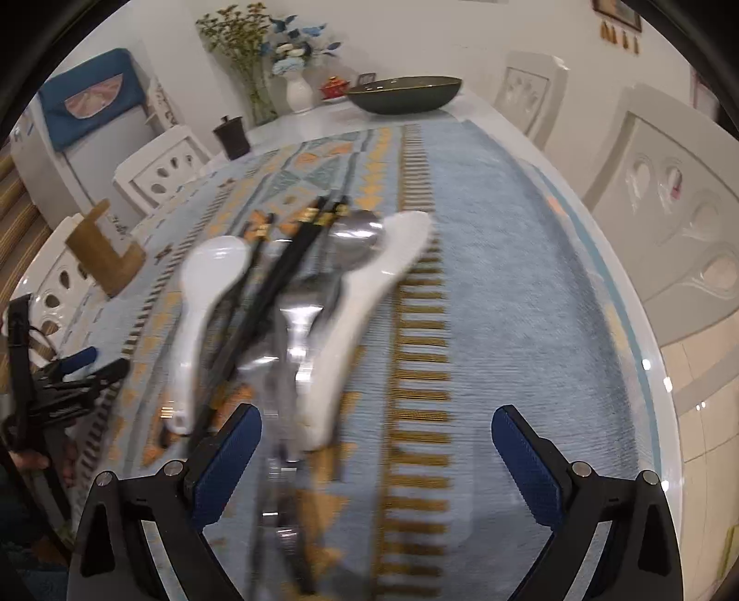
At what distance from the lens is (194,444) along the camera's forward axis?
0.456ft

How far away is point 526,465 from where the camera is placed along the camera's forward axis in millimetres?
75

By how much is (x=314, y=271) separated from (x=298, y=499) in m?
0.15

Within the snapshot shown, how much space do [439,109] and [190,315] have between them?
624 millimetres

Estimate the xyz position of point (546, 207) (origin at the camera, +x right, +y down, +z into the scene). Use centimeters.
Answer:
(15.0, -10.3, 19.4)

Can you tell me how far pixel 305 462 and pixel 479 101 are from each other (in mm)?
842

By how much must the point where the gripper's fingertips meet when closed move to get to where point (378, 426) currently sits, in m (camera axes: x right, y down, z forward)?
(0.003, 0.011, 0.001)

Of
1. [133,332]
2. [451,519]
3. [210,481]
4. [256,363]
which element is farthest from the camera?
[133,332]

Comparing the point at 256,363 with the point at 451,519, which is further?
the point at 256,363

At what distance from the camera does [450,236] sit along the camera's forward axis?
0.646ft

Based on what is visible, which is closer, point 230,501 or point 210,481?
point 210,481

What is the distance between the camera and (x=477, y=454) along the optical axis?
11.3cm

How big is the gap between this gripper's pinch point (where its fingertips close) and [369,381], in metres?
0.02

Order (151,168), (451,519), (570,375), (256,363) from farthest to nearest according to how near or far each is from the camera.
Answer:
(151,168), (256,363), (570,375), (451,519)

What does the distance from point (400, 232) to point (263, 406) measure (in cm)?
14.1

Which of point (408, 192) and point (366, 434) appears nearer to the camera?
point (366, 434)

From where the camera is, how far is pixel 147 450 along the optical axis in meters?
0.14

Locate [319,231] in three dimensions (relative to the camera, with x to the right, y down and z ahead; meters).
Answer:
(-0.044, -0.081, 0.227)

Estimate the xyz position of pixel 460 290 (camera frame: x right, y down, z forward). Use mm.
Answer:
(54, -23, 167)

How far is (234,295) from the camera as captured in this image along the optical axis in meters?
0.21

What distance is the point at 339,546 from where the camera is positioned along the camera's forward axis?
99mm

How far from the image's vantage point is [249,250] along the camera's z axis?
0.778 feet

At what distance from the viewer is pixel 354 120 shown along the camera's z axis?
50.8 cm

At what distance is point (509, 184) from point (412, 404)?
0.746 ft

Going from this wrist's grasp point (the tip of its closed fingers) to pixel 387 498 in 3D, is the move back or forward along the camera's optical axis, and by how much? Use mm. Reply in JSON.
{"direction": "back", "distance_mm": 20}

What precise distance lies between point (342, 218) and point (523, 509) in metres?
0.21

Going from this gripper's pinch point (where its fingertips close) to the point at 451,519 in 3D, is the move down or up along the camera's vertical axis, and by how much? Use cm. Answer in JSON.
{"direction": "down", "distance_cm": 4.5}
